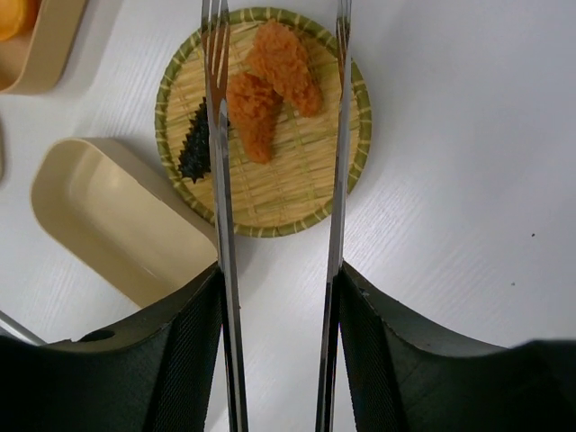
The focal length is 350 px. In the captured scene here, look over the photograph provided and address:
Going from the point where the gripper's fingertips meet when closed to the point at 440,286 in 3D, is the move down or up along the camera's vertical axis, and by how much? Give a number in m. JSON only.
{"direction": "down", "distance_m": 0.039}

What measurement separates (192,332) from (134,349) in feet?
0.102

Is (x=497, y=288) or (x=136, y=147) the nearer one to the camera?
(x=497, y=288)

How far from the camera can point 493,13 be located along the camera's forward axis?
25.0 centimetres

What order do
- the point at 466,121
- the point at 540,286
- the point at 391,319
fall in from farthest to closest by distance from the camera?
the point at 540,286 > the point at 466,121 > the point at 391,319

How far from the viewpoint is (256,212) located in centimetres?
30.5

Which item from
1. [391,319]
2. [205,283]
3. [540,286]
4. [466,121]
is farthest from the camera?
[540,286]

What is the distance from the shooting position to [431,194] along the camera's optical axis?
29.0 centimetres

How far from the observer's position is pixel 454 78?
26.5cm

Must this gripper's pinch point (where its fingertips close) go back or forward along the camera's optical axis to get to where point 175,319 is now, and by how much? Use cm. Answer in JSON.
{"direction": "back", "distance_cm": 6.4}

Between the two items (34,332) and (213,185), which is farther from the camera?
(34,332)

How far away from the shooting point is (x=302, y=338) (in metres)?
0.348

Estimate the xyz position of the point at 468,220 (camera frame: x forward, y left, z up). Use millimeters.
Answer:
(290, -149, -2)

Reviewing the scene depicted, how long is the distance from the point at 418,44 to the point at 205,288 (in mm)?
251

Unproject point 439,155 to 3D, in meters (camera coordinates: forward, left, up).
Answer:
(0.281, -0.122, 0.051)

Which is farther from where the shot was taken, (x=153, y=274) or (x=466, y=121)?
(x=153, y=274)

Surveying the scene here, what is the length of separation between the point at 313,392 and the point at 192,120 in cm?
29.1

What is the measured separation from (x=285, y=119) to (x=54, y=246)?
0.934ft

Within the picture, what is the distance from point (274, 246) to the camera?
12.90 inches

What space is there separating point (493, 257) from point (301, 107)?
0.662ft

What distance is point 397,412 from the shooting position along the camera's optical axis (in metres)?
0.067

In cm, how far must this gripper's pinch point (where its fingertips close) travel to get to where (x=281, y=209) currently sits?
15.4

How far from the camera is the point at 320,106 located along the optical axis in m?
0.273

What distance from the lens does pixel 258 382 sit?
37.2cm

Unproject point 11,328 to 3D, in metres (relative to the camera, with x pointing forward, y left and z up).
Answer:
(0.416, 0.330, -0.130)

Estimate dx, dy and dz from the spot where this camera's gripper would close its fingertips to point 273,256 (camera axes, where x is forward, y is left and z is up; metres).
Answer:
(0.182, 0.010, -0.015)
